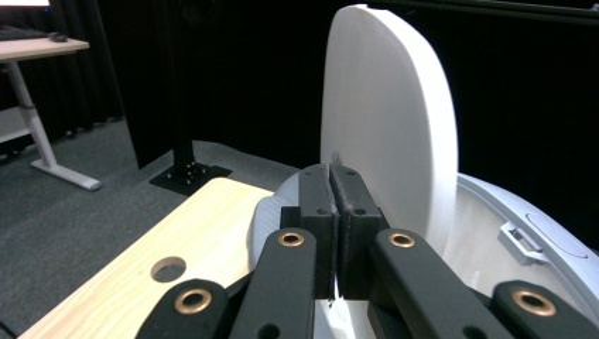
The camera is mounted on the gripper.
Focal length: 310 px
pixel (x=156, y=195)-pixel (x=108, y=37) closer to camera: pixel (x=108, y=37)
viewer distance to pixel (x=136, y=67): 1.4 m
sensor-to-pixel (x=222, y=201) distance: 0.6 m
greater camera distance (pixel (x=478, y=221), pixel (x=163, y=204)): pixel (x=163, y=204)
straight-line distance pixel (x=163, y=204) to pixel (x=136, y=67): 0.7 m
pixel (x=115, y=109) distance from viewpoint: 2.4 m
